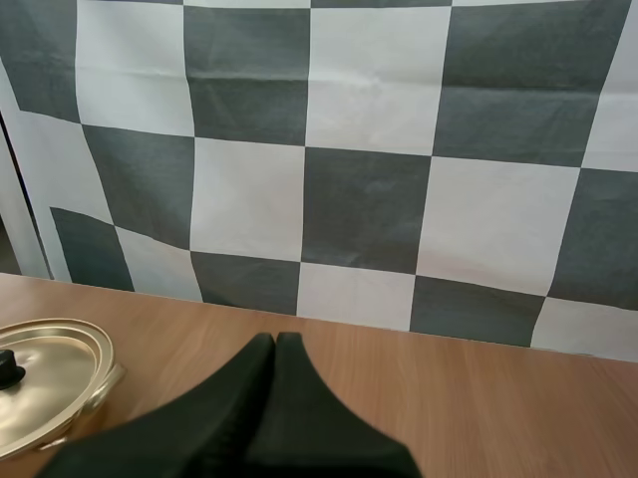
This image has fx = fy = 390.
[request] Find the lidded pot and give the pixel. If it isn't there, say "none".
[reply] x=45, y=382
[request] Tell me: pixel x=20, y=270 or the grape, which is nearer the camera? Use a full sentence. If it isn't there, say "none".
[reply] none
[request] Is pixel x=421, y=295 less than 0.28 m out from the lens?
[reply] no
